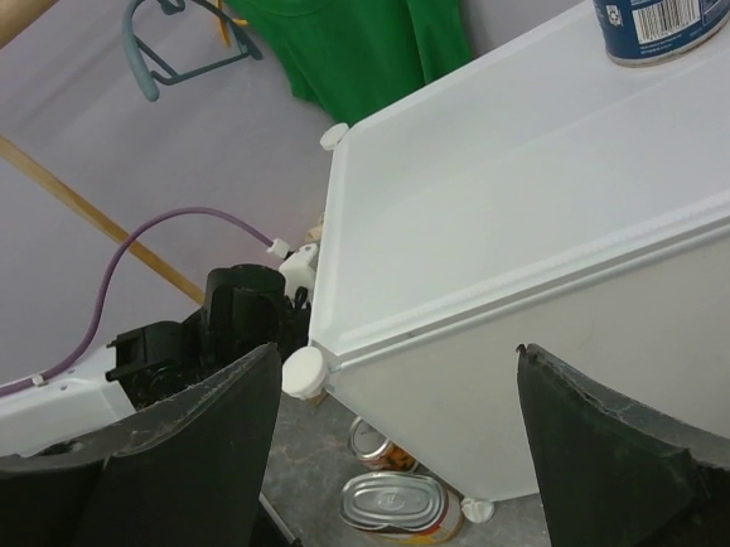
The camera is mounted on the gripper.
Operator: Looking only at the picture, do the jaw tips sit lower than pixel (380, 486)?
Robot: no
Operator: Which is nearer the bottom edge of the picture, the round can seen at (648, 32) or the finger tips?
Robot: the finger tips
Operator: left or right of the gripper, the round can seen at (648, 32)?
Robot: right
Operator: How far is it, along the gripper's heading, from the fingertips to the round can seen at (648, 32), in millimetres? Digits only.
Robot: 268
